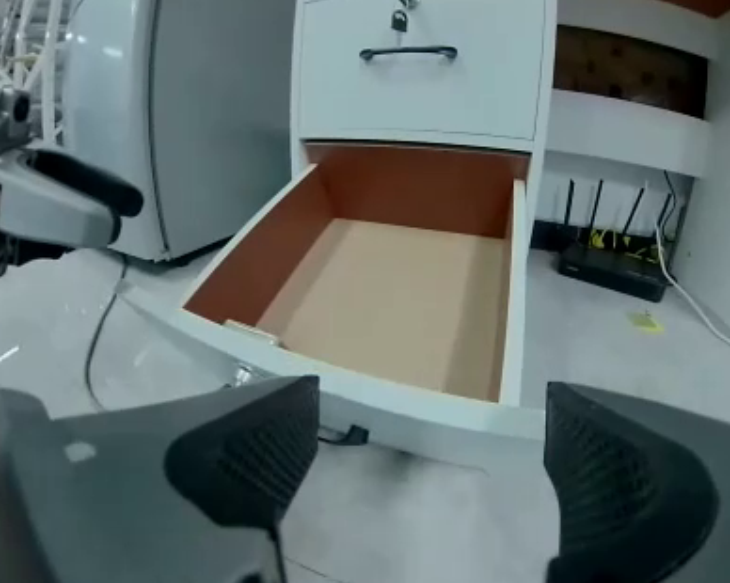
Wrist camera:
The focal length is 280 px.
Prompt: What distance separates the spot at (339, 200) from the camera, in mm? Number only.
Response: 417

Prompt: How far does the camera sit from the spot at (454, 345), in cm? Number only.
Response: 28.2

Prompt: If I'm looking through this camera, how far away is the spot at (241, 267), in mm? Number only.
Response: 308

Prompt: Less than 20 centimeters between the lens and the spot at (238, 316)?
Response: no

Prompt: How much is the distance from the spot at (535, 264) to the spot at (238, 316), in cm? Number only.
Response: 64.2

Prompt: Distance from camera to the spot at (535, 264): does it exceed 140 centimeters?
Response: no

